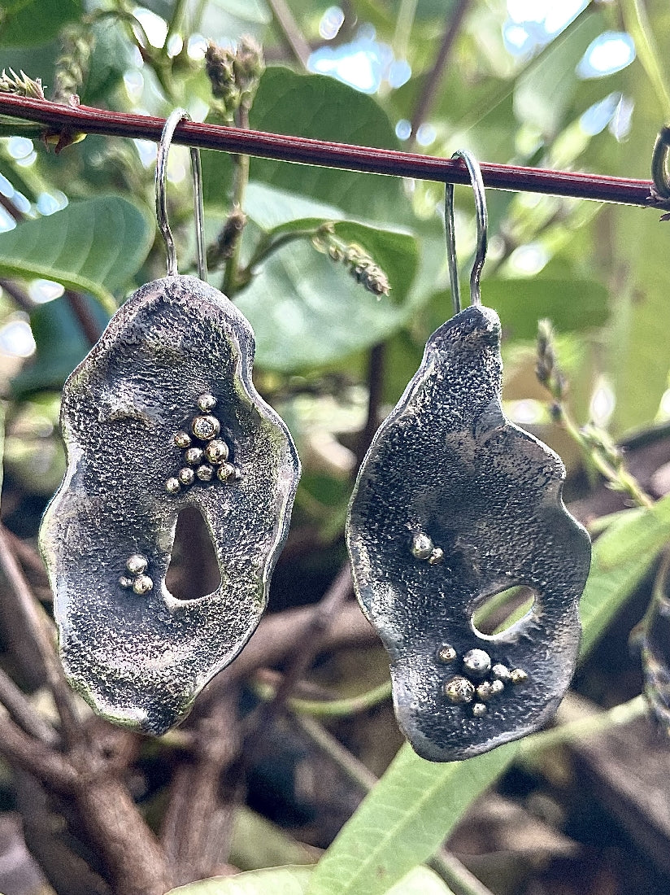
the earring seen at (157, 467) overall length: 0.054 m
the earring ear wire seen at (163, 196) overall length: 0.015 m
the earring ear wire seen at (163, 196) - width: 0.004 m
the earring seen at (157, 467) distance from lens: 0.107 m
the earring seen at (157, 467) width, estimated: 0.020 m
